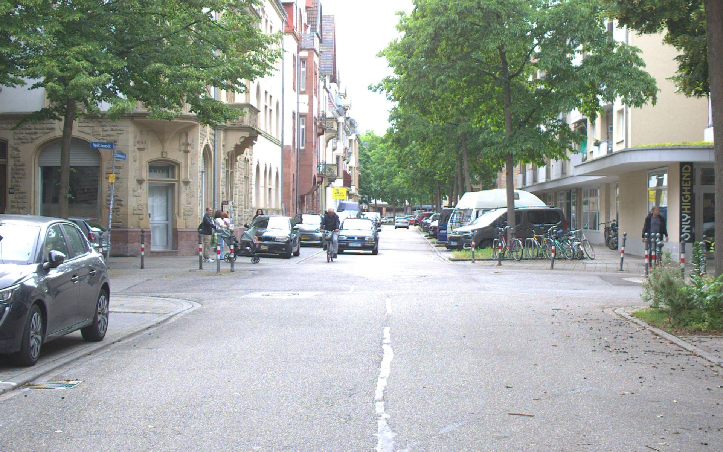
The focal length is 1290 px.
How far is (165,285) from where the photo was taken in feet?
85.6

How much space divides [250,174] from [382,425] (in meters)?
44.8

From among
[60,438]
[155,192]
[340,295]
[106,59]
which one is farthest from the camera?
[155,192]

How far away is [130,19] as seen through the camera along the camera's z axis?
30.7m

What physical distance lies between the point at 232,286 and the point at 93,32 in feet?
28.4

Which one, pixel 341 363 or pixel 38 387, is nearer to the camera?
pixel 38 387

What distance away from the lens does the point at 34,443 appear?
8624 millimetres

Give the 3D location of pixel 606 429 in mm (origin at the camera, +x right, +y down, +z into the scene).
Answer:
(1718, 1432, 8962)

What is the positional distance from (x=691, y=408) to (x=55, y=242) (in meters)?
6.73

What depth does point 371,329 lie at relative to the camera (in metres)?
16.5

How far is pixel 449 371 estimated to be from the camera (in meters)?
12.0

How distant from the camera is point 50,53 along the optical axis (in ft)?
98.9

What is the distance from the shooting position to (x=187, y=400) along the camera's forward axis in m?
10.6

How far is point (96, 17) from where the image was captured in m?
30.6

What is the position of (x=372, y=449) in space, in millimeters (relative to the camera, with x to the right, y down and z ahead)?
(87, 1447, 8246)

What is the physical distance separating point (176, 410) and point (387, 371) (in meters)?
2.79

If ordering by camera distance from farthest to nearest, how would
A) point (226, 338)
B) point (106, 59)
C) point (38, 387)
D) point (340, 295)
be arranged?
point (106, 59) > point (340, 295) > point (226, 338) > point (38, 387)

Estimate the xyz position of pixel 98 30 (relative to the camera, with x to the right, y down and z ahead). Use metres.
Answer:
(-6.24, -4.54, 30.91)

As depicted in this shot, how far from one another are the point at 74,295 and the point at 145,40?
2144 centimetres

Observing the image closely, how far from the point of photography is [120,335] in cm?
1588

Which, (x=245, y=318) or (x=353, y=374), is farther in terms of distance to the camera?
(x=245, y=318)

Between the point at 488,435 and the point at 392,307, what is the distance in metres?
11.2

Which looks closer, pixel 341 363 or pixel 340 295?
pixel 341 363
